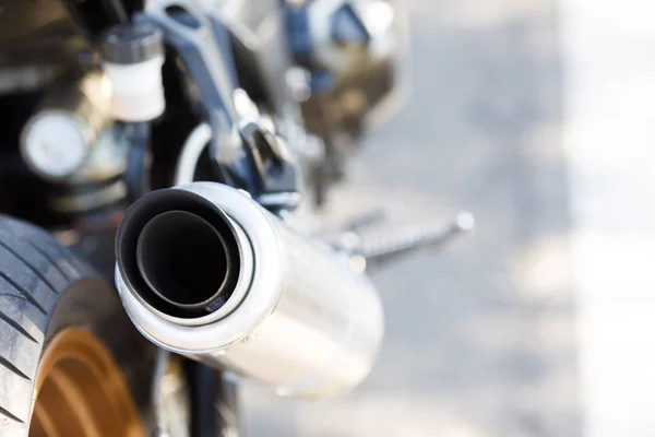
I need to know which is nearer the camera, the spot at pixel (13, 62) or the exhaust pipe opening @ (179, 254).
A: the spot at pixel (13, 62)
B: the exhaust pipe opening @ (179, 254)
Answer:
B
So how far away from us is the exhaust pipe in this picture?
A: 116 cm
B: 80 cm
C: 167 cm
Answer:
B
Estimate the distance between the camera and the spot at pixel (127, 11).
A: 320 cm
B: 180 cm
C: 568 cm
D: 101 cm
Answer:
D
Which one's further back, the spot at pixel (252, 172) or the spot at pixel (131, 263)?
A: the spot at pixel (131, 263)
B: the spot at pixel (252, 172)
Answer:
B
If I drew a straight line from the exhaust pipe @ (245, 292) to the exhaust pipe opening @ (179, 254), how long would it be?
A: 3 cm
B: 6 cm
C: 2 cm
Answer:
B
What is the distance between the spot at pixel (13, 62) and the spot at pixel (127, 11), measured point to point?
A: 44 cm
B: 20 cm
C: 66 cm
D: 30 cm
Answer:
B
